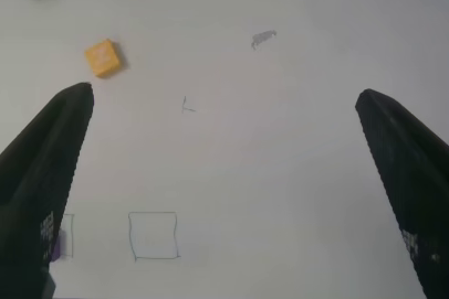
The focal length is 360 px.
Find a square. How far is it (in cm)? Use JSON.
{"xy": [153, 224], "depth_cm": 36.9}
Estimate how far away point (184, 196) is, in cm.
36.9
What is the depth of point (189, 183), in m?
0.370
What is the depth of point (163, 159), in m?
0.373
